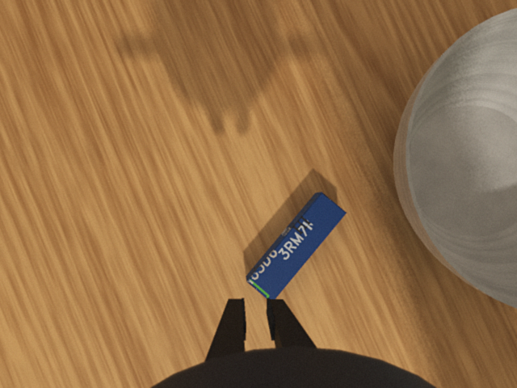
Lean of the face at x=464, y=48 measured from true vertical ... 20°
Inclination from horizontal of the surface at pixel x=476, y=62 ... 57°
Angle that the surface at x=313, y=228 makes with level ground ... 0°
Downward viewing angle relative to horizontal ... 85°
